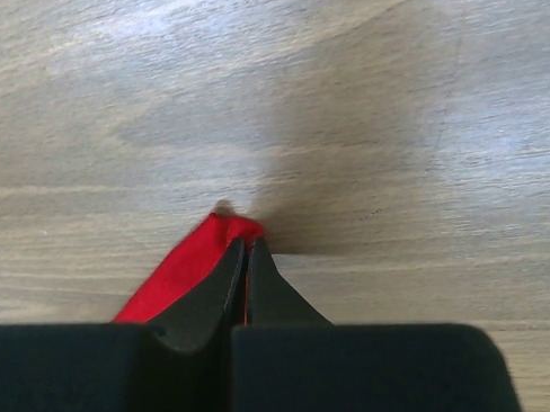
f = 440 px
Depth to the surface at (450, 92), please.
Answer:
Approximately 0.117 meters.
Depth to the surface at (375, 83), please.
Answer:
Approximately 0.119 meters.
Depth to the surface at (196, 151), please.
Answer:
Approximately 0.140 meters.
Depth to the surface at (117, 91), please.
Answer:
Approximately 0.135 meters.
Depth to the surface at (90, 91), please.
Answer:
Approximately 0.137 meters.
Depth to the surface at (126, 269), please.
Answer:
Approximately 0.172 meters.
